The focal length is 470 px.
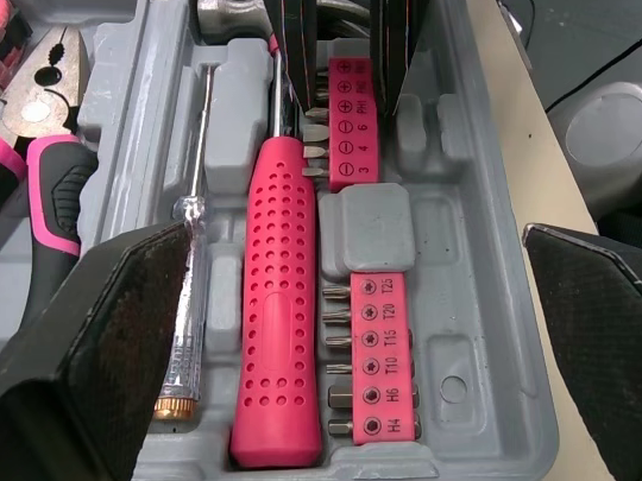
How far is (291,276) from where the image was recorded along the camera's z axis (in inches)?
5.45

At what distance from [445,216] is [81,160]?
0.12 m

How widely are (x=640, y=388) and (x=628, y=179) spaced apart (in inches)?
12.65

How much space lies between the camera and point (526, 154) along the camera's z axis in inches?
7.50

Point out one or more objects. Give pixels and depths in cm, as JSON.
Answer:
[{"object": "tool case", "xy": [478, 359], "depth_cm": 14.0}]

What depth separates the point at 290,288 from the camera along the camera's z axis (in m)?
0.14

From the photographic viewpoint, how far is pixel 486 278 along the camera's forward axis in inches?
5.69

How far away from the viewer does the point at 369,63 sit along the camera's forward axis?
0.560ft

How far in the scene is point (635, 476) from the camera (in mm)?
64

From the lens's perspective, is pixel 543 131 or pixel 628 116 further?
pixel 628 116

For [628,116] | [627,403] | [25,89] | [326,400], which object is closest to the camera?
[627,403]

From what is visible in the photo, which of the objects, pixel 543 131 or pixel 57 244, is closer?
pixel 57 244

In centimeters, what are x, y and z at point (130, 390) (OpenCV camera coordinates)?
(-2.8, 2.2, 6.8)

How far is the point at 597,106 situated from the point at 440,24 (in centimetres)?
23.1

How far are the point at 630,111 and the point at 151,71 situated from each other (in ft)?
1.06

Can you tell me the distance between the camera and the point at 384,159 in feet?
0.56

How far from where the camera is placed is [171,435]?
0.12 m

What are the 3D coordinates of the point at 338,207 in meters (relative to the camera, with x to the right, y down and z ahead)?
(0.005, -0.011, 0.150)
